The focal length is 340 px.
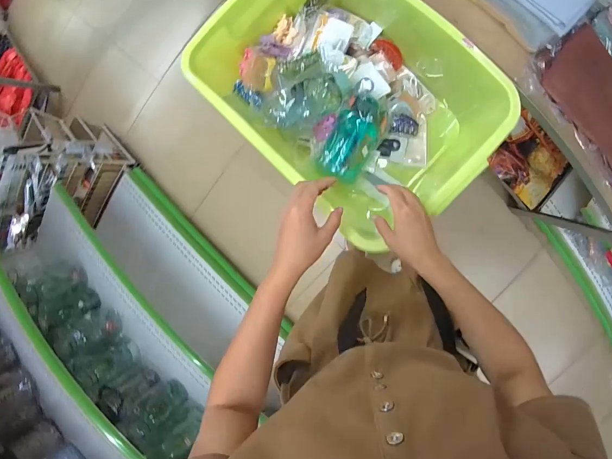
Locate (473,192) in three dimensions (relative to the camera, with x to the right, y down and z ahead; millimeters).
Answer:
(685, -158, 1244)

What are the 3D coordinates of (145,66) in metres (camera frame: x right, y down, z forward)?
(-0.776, -0.810, 1.363)

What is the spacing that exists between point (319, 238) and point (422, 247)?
13.9 centimetres

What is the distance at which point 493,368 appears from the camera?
0.34 m

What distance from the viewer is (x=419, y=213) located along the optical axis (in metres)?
0.45

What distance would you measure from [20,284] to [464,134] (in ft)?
4.65

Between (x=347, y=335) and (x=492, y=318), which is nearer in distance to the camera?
(x=492, y=318)

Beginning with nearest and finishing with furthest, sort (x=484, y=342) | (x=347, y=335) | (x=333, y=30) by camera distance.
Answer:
(x=484, y=342) < (x=347, y=335) < (x=333, y=30)

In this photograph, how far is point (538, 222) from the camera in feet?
3.36

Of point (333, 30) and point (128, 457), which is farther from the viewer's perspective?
point (333, 30)

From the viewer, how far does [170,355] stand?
0.94 m

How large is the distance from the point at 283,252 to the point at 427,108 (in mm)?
554

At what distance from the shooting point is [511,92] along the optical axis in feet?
1.44

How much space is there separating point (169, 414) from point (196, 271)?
22.80 inches

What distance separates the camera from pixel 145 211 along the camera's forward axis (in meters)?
1.31

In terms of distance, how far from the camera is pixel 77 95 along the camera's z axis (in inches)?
59.64

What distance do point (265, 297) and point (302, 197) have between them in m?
0.13

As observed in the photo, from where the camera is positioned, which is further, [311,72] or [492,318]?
[311,72]

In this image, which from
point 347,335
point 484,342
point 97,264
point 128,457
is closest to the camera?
point 484,342

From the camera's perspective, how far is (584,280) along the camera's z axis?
92.8 cm

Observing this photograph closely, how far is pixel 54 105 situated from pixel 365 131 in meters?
2.06

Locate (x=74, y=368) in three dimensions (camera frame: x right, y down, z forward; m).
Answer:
(-0.687, 0.403, 0.751)

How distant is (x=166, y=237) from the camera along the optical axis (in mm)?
1292
